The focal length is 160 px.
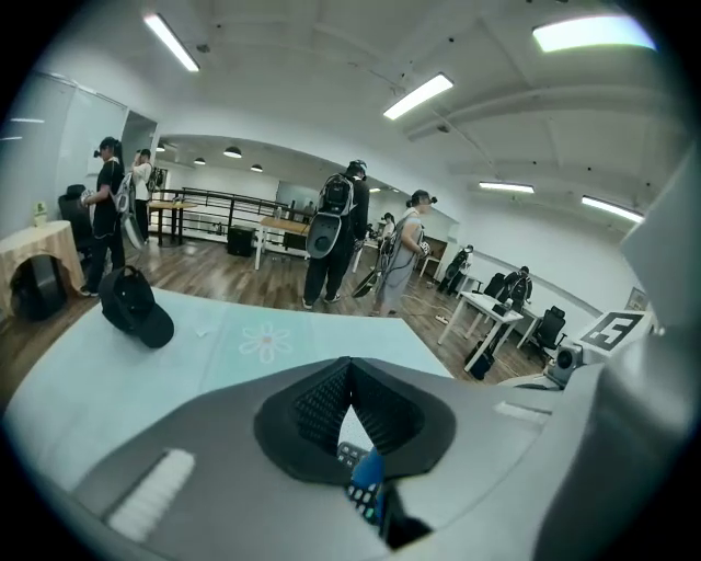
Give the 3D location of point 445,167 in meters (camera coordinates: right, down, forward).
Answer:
(2.599, -2.989, 3.619)

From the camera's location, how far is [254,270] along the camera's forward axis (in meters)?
2.303

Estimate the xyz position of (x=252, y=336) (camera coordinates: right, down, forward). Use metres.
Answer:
(-0.266, 0.165, 0.402)

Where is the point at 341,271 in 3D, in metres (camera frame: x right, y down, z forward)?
(-0.091, -0.067, 1.830)

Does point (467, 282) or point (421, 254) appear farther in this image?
point (467, 282)

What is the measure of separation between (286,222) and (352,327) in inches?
105.18

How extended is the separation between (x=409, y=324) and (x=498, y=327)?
1.140 m

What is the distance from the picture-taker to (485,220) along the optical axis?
3824 millimetres

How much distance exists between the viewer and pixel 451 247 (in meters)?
4.778

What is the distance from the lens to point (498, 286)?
3.328 metres

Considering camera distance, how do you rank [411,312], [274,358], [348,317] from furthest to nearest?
1. [411,312]
2. [348,317]
3. [274,358]

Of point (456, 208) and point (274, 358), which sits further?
point (456, 208)

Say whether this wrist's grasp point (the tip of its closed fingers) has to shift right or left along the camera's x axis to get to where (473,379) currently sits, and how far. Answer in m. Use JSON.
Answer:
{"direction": "right", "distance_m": 1.386}

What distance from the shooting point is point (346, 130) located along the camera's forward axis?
8.862 ft

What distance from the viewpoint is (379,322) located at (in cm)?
67.6

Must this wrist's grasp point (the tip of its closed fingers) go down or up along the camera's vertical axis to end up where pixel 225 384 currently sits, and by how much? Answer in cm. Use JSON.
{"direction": "down", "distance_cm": 16.9}

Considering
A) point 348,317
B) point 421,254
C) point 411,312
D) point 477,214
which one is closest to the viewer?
point 348,317

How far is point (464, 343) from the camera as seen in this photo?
81.40 inches

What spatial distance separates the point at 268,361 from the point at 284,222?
2.744 metres

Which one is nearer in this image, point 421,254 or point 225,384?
point 225,384

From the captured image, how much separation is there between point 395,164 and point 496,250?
3462 millimetres

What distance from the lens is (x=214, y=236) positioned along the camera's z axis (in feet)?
9.383

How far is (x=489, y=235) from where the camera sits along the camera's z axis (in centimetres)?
375.7

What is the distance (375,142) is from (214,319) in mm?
4078

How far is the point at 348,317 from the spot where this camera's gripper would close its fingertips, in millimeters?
546

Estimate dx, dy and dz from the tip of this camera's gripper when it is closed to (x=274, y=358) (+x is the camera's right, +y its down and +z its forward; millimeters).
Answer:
(-194, 150, 256)

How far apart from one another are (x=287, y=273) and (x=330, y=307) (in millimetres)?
1012
